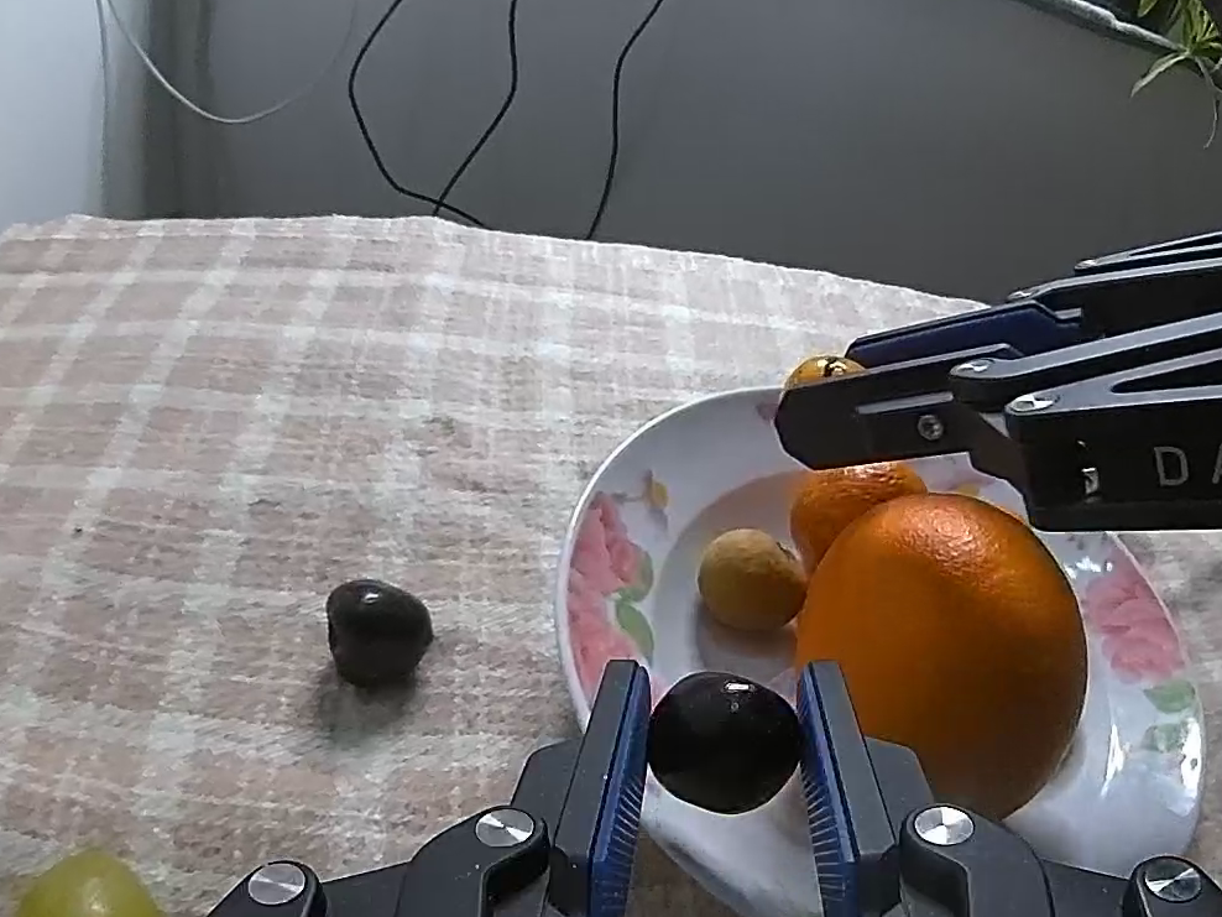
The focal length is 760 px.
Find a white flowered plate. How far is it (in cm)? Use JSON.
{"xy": [614, 557], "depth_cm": 17.6}
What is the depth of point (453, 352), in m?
0.255
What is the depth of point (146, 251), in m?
0.249
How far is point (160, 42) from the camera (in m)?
0.378
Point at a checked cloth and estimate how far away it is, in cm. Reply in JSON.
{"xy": [243, 406], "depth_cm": 21.1}
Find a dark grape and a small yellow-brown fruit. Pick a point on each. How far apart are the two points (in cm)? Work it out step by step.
Dark grape: at (725, 741), depth ≈ 10.6 cm
Small yellow-brown fruit: at (751, 578), depth ≈ 18.4 cm
Difference across the image ≈ 1.6 cm
Depth difference = 18.4 - 10.6 = 7.8 cm
Total distance = √(difference across the image² + depth difference²) = √(1.6² + 7.8²) = 8.0 cm
